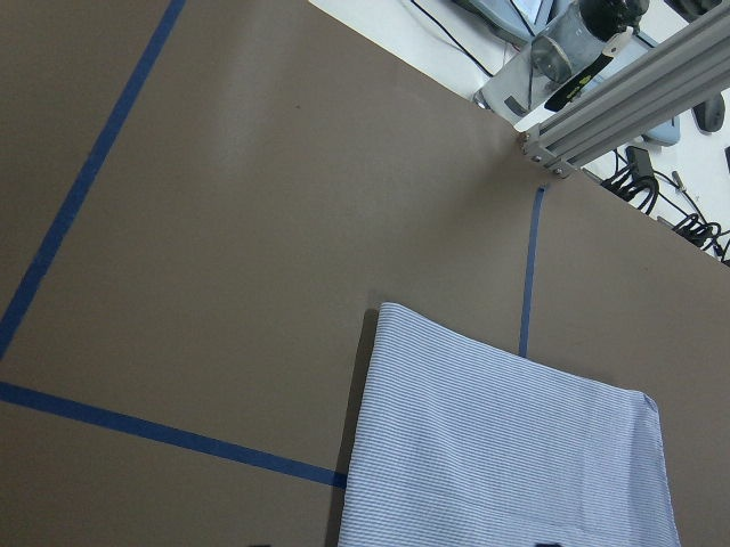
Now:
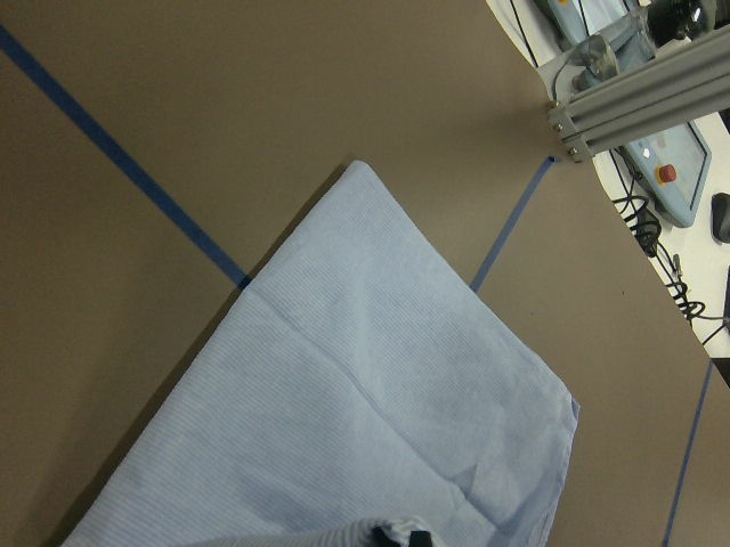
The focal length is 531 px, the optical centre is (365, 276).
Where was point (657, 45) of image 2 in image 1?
[602, 40]
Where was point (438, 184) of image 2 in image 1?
[457, 277]
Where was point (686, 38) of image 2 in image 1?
[627, 28]
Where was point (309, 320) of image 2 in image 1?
[407, 469]
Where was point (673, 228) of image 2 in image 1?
[662, 148]
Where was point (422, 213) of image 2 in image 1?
[455, 313]
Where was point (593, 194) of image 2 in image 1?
[590, 194]
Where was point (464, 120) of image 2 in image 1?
[455, 202]
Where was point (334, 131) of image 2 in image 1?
[358, 289]
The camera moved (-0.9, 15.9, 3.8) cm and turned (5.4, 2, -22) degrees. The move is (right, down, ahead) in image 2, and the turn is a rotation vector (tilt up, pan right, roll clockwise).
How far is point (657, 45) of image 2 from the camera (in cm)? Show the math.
Match in image 1: (602, 40)
Lens distortion: small
Corrected for the turn = (602, 40) rotated by (-5.4, -2, 22) degrees = (633, 196)
Disparity in y = 196 - 45 = 151 px
Pixels from centre = 196 - 276 = -80 px
Depth = (focal length × move down - pixels from centre × move ahead) / disparity = (531 × 15.9 - (-80) × 3.8) / 151 = (8442.9 - (-304)) / 151 = 8746.9 / 151 = 57.9 cm
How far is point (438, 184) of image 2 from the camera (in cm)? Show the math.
Match in image 1: (457, 277)
Lens distortion: small
Corrected for the turn = (457, 277) rotated by (-5.4, -2, 22) degrees = (422, 357)
Disparity in y = 357 - 184 = 173 px
Pixels from centre = 357 - 276 = 81 px
Depth = (focal length × move down - pixels from centre × move ahead) / disparity = (531 × 15.9 - 81 × 3.8) / 173 = (8442.9 - 307.8) / 173 = 8135.1 / 173 = 47.0 cm
